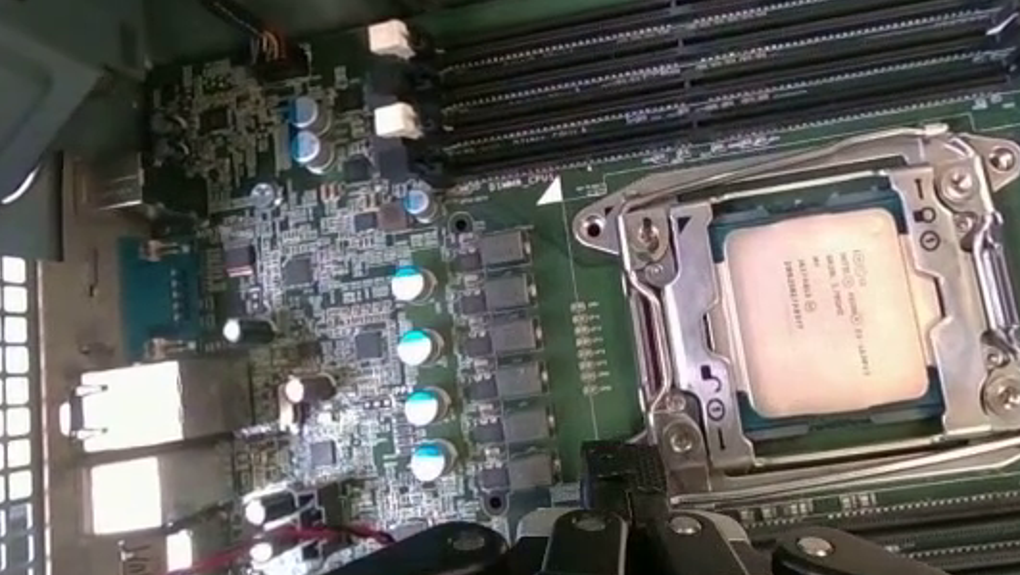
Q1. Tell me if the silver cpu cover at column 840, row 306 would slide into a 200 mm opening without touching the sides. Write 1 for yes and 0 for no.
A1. 1

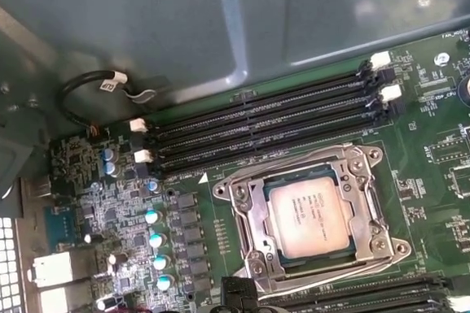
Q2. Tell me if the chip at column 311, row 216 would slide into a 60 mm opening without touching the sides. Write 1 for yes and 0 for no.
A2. 1

